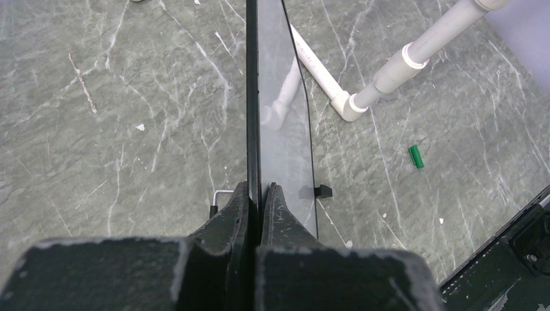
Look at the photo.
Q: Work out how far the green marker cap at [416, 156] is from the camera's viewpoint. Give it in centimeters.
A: 48.4
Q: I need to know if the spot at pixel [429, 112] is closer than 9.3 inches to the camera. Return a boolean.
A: False
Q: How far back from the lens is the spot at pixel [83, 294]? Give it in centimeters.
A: 3.2
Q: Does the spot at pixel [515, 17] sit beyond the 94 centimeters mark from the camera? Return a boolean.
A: False
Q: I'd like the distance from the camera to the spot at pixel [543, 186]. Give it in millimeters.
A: 539
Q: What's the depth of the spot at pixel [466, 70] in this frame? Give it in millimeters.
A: 583
